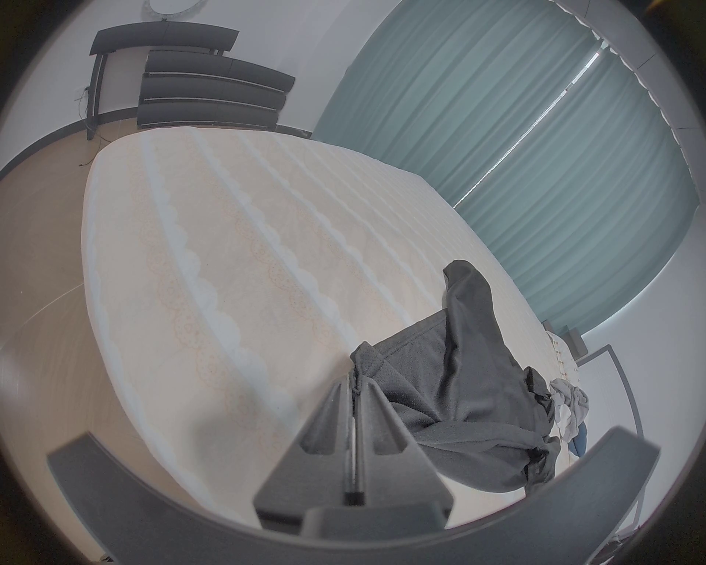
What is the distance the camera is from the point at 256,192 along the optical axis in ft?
0.62

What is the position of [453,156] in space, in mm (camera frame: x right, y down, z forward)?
(778, -957, 1189)

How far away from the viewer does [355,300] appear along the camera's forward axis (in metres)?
0.18

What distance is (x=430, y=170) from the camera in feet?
4.37

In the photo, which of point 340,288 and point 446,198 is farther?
point 446,198

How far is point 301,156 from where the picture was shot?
1.018ft

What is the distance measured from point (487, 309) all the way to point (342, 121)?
6.821ft

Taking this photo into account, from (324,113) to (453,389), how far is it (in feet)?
7.87

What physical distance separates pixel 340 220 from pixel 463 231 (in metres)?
0.78

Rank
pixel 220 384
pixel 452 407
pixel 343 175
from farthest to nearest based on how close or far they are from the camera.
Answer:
pixel 343 175 → pixel 452 407 → pixel 220 384

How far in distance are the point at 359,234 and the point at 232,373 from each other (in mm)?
210

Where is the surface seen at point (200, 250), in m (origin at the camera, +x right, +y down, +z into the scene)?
(-0.115, -0.024, 0.120)

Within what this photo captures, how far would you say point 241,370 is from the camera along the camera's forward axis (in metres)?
0.10

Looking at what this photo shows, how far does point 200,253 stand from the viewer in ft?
0.39

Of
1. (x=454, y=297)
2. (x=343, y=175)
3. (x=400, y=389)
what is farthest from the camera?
(x=343, y=175)

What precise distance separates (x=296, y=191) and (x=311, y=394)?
233mm

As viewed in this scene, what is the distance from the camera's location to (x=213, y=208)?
14.6 cm

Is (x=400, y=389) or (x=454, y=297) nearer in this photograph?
(x=400, y=389)

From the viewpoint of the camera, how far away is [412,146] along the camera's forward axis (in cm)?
132.4

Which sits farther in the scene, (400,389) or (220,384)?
(400,389)

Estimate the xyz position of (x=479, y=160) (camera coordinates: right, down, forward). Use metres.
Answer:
(0.946, -0.899, 1.096)

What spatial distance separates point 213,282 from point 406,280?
0.716ft

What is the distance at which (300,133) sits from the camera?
1700 mm
